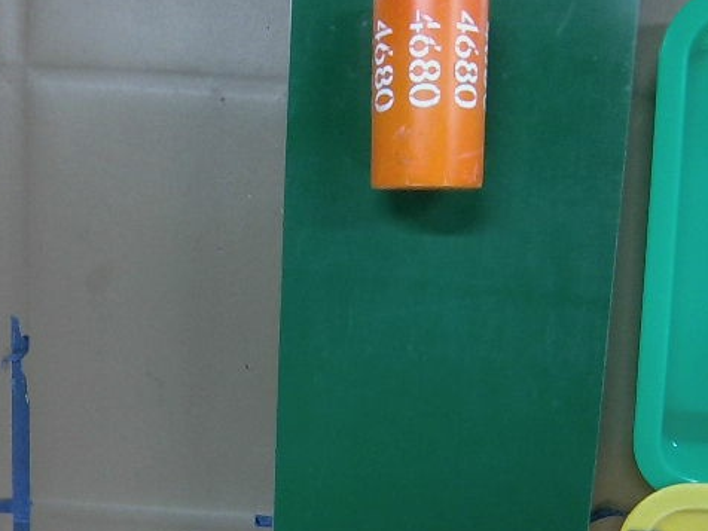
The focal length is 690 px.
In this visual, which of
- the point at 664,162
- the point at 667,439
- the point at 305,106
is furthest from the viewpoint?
the point at 667,439

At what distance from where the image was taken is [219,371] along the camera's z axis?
0.386m

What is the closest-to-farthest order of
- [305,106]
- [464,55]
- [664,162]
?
[464,55] → [305,106] → [664,162]

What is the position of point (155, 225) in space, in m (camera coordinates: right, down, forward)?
(-0.109, -0.022, 0.381)

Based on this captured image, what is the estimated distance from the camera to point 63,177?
1.253ft

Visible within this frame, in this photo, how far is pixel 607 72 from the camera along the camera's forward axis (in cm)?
29.5

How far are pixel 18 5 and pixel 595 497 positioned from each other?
1.367 feet

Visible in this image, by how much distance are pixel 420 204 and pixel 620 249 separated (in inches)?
5.27

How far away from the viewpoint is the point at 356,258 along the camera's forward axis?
0.307 metres

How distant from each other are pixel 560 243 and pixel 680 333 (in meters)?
0.121

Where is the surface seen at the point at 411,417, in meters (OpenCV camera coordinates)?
(0.026, 0.070, 0.312)

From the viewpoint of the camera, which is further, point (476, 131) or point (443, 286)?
point (443, 286)

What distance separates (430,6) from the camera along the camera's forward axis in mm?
264

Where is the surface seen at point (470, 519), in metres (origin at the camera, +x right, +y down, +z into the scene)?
(0.055, 0.119, 0.315)

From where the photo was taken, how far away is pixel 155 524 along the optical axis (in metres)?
0.396

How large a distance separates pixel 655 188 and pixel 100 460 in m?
0.337

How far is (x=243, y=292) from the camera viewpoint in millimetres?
382

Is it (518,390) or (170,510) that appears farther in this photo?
(170,510)

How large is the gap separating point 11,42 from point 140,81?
73 mm

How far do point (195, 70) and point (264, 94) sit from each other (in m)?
0.039

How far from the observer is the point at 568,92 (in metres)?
0.297

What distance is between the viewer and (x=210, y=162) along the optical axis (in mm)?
377

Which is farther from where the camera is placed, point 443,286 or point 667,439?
point 667,439
